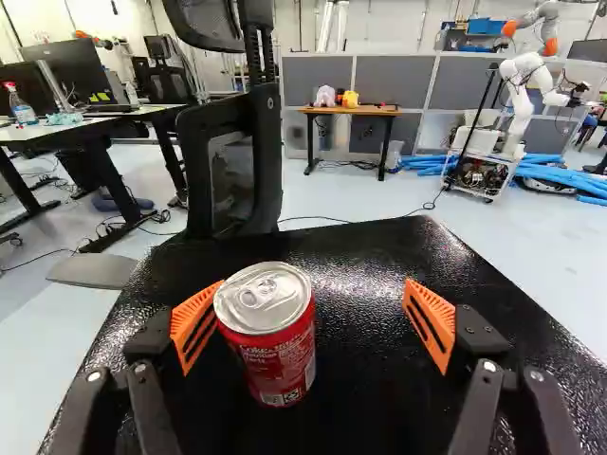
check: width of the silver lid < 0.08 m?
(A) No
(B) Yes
B
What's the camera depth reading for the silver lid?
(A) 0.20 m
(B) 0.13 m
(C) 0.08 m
B
